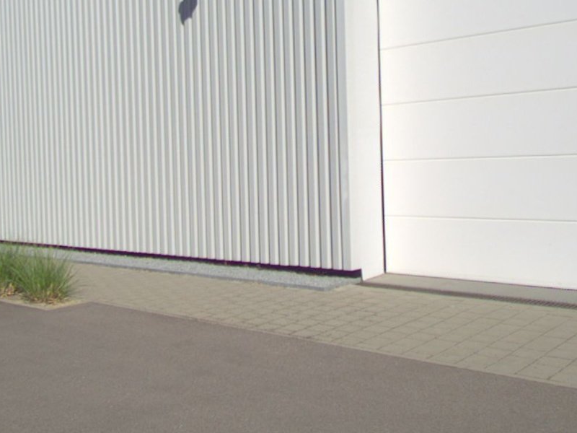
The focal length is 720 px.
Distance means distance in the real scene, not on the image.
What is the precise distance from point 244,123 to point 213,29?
1254 millimetres

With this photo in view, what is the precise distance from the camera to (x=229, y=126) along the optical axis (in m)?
8.70

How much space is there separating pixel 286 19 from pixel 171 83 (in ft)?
6.63

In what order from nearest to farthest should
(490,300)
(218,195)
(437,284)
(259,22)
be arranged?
1. (490,300)
2. (437,284)
3. (259,22)
4. (218,195)

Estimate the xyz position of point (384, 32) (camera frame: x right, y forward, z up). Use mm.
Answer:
(1056, 8021, 1986)

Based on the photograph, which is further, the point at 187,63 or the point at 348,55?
the point at 187,63

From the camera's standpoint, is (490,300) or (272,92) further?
(272,92)

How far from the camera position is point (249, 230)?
8606mm

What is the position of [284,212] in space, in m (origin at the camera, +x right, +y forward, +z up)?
(-0.05, 8.25, 0.05)

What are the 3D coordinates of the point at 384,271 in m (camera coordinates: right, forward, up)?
(1.06, 8.14, -0.59)

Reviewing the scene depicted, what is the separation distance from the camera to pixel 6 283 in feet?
24.9

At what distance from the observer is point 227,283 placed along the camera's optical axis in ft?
26.4

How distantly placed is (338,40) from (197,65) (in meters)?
2.14

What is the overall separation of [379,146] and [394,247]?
1106 mm

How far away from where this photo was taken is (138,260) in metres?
10.0

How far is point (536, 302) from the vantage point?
7.10 meters

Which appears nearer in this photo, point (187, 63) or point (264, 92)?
point (264, 92)

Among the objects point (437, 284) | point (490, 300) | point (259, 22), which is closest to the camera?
point (490, 300)

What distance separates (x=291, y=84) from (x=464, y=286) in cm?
280

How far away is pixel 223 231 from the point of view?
8.89 m

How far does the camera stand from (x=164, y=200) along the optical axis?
374 inches

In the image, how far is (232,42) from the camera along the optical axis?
856cm

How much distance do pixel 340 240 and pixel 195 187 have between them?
7.50ft
